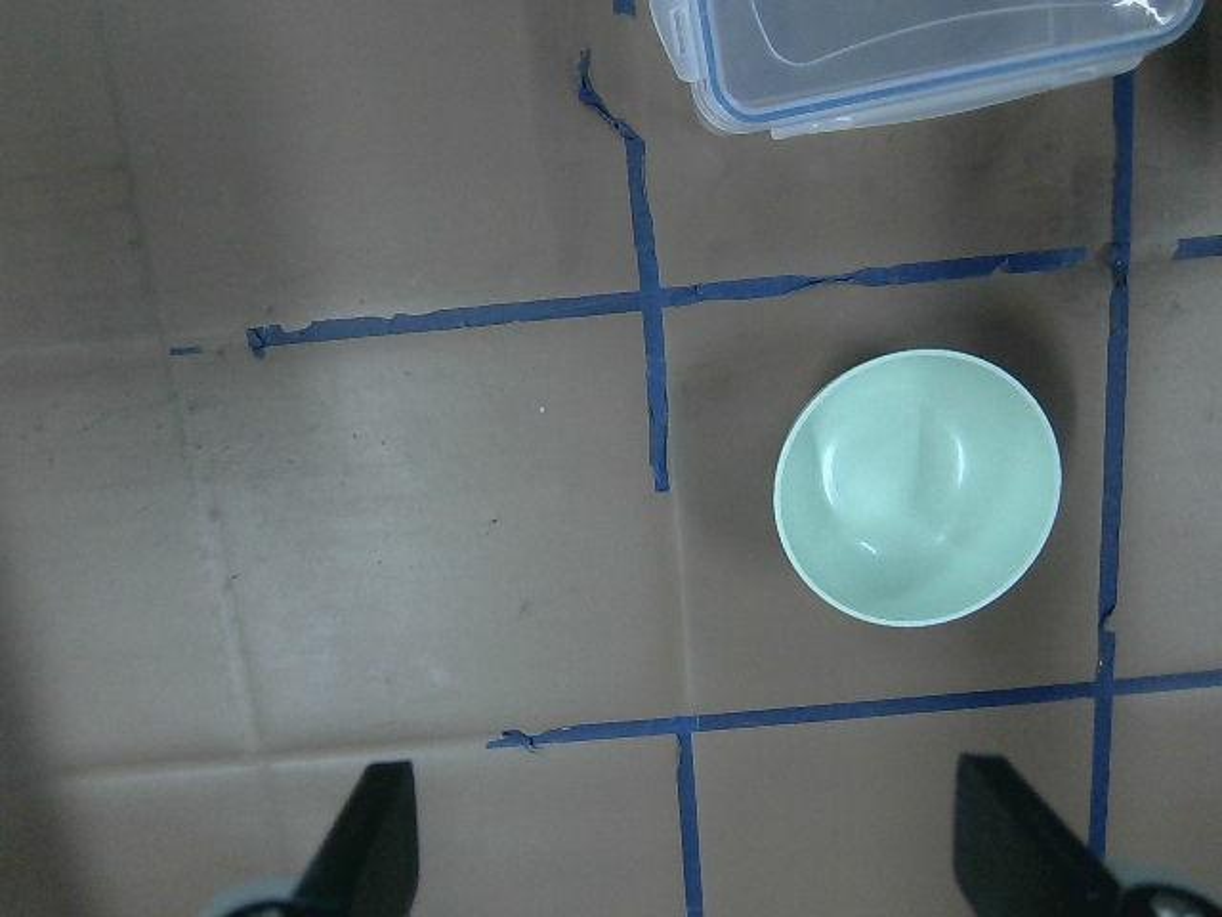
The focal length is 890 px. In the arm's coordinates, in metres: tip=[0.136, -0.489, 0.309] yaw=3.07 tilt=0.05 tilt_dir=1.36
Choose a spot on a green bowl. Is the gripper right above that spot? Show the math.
Green bowl: pixel (919, 469)
Going straight down, the gripper lands at: (642, 473)
Gap right in the image ≈ 0.143 m
Gap up in the image ≈ 0.000 m
Image right, in the arm's axes = (cos(yaw), sin(yaw)) = (cos(3.07), sin(3.07)) = (-0.997, 0.072)
Image up, in the arm's axes = (-sin(yaw), cos(yaw)) = (-0.072, -0.997)
Move = gap right * image right + gap up * image up = 0.143 * (-0.997, 0.072) + 0.000 * (-0.072, -0.997) = (-0.143, 0.010) m
New position = tip + move = (0.136, -0.489) + (-0.143, 0.010) = (-0.007, -0.479) m
Length of the move = sqrt((-0.143)^2 + 0.010^2) = 0.143 m
Lined up (within 0.02 m)? 0.143 >= 0.02, so no
